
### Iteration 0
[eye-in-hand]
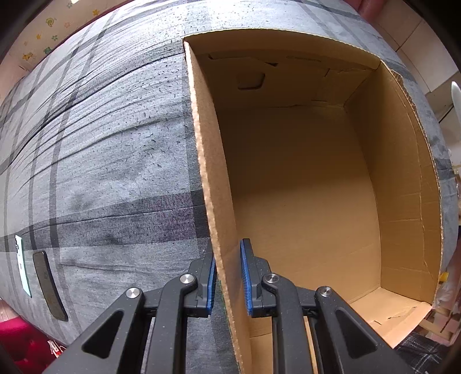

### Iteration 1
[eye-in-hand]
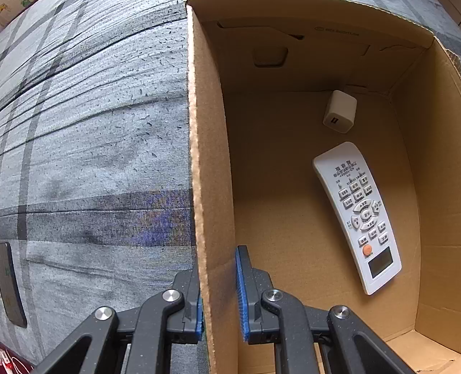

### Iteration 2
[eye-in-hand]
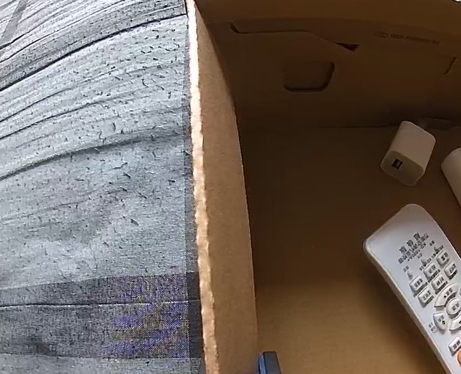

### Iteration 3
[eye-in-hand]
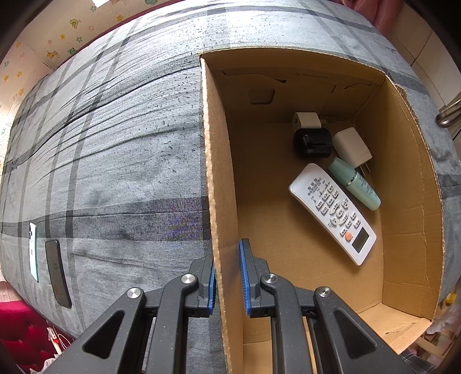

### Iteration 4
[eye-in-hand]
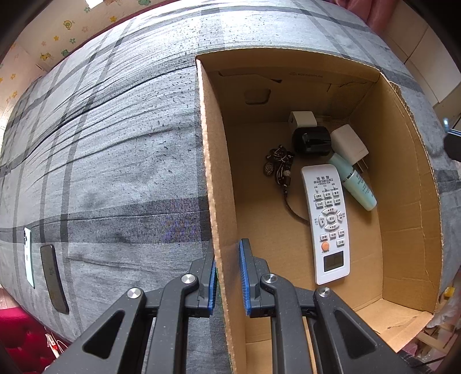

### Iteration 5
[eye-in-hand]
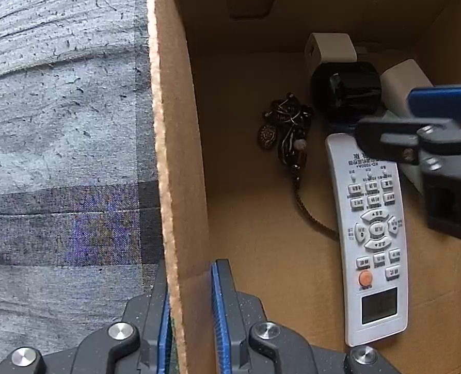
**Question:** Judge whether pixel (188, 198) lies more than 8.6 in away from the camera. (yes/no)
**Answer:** No.

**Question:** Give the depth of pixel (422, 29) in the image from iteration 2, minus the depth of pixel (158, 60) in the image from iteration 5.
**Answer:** 1.9 in.

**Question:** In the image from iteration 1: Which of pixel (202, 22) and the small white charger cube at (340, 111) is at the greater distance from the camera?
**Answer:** The small white charger cube at (340, 111).

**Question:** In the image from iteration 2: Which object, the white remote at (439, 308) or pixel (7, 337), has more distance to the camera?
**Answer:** Pixel (7, 337).

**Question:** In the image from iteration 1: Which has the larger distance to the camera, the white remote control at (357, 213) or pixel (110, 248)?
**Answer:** Pixel (110, 248).

